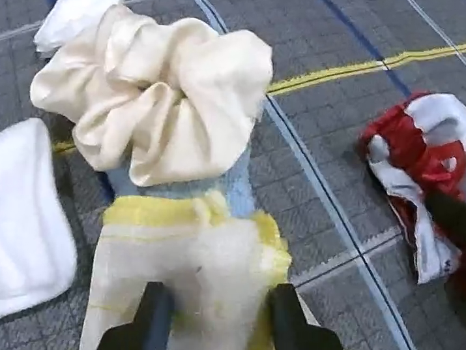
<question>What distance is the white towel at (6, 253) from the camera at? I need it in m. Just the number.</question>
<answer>0.146</answer>
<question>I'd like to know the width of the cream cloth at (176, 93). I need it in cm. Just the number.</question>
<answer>6.2</answer>
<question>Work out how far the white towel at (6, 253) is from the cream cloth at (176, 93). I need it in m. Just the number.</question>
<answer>0.095</answer>
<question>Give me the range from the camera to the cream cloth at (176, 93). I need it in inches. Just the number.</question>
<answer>6.0</answer>
